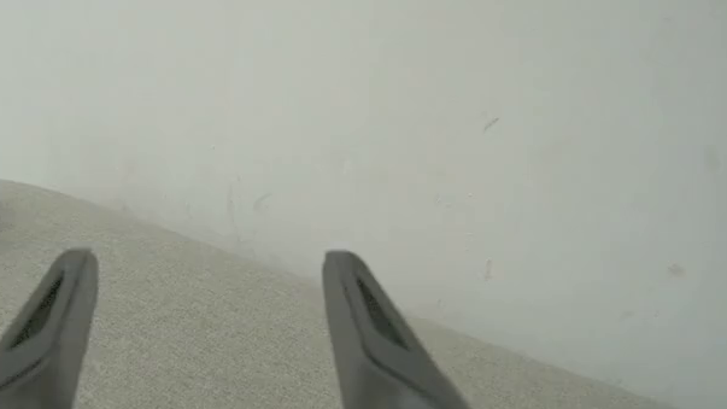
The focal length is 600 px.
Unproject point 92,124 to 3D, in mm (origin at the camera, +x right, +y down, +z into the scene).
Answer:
(-325, -100, 674)

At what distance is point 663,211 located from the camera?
0.49 meters

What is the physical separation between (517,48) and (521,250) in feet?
0.53

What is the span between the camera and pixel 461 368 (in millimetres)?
382

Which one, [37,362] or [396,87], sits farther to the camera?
[396,87]

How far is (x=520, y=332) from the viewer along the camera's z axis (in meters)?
0.56

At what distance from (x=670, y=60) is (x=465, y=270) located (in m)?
0.22

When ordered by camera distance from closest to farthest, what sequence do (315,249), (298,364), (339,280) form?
(339,280) → (298,364) → (315,249)

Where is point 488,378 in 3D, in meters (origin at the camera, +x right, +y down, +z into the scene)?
(0.073, 0.104, 0.378)

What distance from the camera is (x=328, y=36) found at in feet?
1.76

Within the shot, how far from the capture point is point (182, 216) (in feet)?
2.19

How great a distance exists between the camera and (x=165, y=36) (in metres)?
0.60

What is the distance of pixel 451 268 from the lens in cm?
56.6

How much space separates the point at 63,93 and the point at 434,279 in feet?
1.59

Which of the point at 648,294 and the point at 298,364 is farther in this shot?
the point at 648,294

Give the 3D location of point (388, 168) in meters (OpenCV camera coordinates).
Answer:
(0.021, -0.033, 0.556)

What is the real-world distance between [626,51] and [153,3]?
419mm

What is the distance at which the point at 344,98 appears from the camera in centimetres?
54.8

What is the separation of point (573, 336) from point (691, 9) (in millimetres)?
258

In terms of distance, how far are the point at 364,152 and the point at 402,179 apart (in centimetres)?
4.1

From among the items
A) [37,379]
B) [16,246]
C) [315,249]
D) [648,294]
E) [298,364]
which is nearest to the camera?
[37,379]

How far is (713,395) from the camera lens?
20.31 inches

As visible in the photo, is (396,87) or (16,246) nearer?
(16,246)
